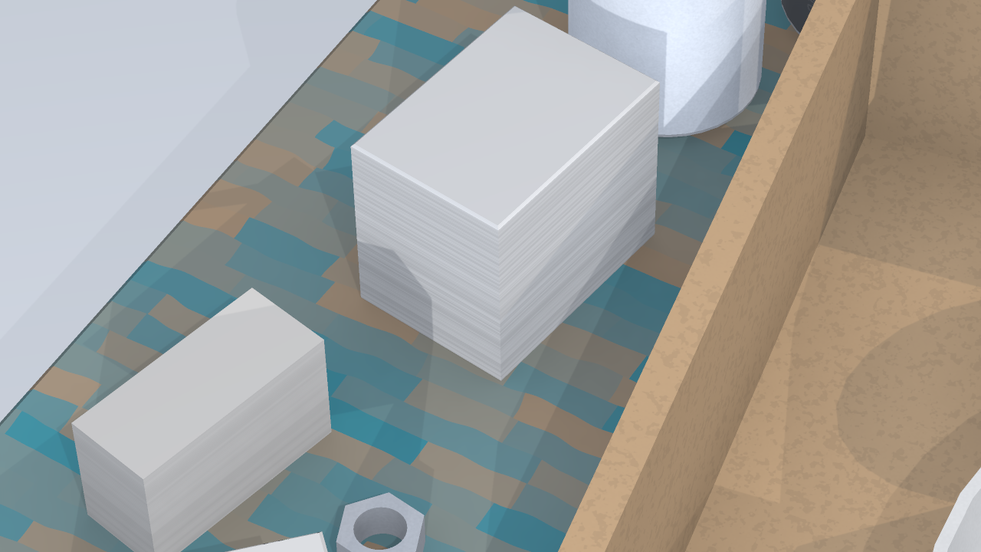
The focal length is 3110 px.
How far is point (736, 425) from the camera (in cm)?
76.6
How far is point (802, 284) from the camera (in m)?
0.802
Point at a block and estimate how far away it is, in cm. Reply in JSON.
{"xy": [204, 426], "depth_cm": 73.1}
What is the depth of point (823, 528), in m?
0.748
